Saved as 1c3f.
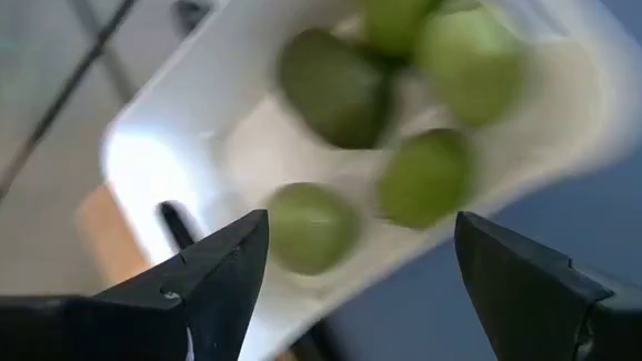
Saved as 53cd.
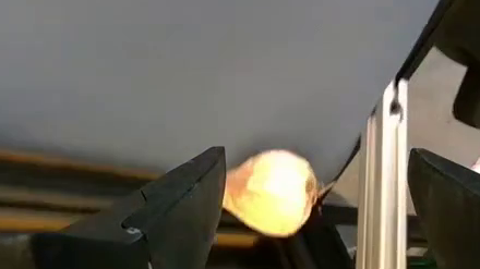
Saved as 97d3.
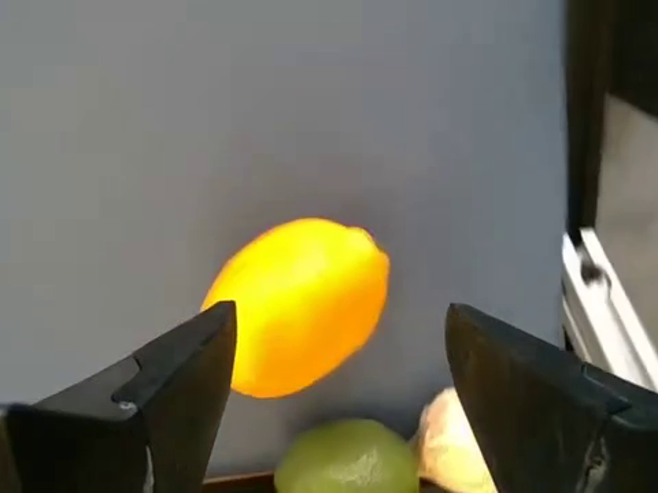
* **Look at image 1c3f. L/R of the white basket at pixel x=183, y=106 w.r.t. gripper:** left
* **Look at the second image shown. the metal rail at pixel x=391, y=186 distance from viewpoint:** 19.9 cm
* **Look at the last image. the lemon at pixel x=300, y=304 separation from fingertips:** 2.4 cm
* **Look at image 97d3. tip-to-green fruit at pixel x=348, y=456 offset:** right: 0.9 cm, then down: 8.2 cm, then forward: 4.2 cm
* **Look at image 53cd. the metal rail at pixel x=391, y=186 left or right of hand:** right
